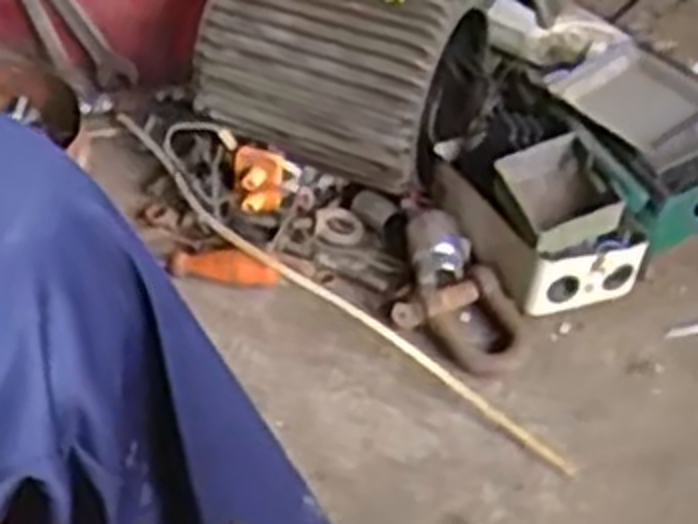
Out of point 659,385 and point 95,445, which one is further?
point 659,385

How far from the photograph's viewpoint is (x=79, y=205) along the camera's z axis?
383 mm

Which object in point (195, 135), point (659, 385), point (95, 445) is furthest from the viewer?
point (195, 135)

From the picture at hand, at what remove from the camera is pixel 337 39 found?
3.264 ft

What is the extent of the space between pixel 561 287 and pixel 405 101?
0.19 metres

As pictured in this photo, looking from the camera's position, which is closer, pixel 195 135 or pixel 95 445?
pixel 95 445

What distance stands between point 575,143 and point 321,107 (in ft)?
0.67

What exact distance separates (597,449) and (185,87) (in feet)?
1.70

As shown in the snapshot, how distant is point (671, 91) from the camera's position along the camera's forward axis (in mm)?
1021

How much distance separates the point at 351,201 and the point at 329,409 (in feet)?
0.70

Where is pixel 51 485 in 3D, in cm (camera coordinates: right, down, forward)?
(-9.2, 6.8, 37.6)

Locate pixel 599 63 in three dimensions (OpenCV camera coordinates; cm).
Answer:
(21.2, -17.0, 105.5)

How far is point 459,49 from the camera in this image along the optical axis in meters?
1.10

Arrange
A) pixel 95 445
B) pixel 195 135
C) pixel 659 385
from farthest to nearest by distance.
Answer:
1. pixel 195 135
2. pixel 659 385
3. pixel 95 445

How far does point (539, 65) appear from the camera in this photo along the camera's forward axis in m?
1.18

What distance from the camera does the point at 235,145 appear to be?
1.05 m

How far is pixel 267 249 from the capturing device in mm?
1031

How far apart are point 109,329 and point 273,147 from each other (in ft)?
2.11

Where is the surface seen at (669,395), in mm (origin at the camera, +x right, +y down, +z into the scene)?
(235, 97, 936)

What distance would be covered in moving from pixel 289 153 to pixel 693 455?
1.308ft

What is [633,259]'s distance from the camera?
954 millimetres

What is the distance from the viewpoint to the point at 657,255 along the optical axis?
1.01 metres
